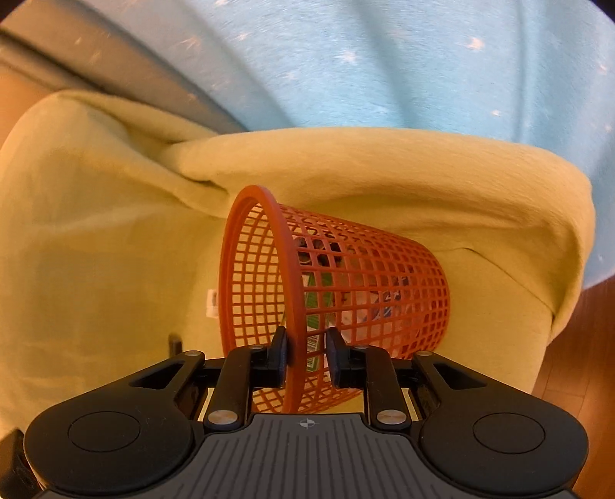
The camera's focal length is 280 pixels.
### Checking: how far is the point at <403, 481> from my camera right now, in cm?
3.8 cm

### Tell me the distance from the camera to the point at <296, 421>. Measure in cm.
5.6 cm

### For this image, determine the depth of the point at <188, 111>. Measure in cm.
41.4 cm

